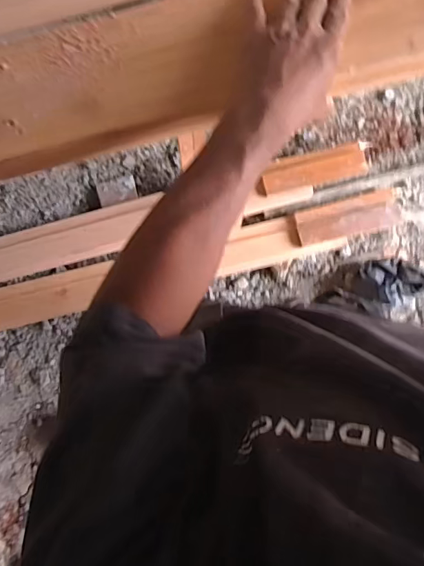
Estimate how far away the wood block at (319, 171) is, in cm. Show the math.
Edges: (258, 184), (366, 158)
True size: about 29.5 cm
Apparent size = sqrt((366 - 258)^2 + (184 - 158)^2) = 111 px
Focal length: about 450 px
Depth = focal length * true size / apparent size = 450 * 29.5 / 111 = 119.6 cm
